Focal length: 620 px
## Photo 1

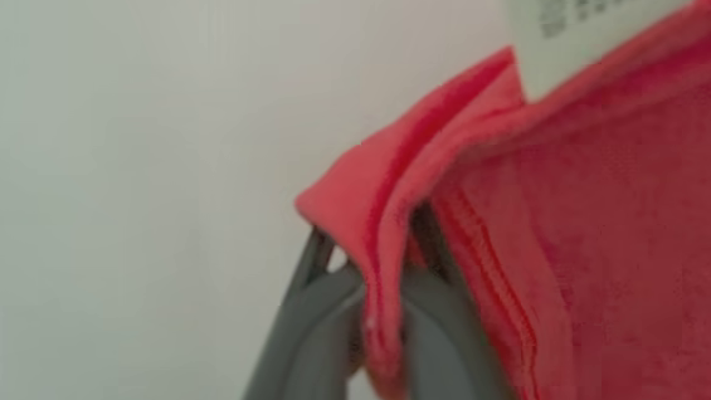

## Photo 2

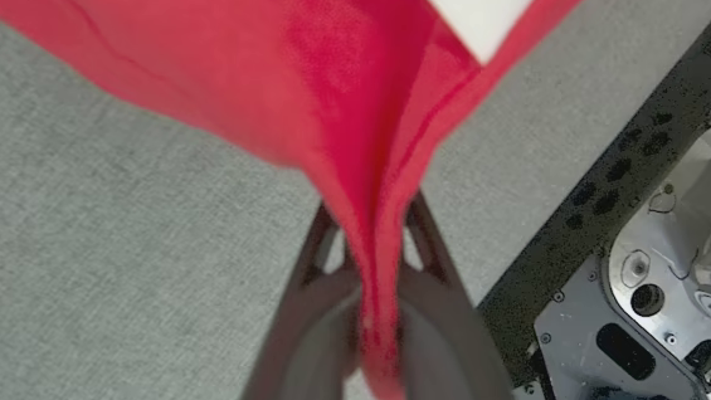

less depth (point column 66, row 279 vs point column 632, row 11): Point column 66, row 279.
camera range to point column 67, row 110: 177 millimeters.
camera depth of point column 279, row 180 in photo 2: 190 millimeters.
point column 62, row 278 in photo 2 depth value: 187 millimeters.
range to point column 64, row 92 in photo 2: 175 millimeters.
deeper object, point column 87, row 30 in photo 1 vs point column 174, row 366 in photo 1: Point column 174, row 366 in photo 1.
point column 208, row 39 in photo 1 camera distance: 257 millimeters.
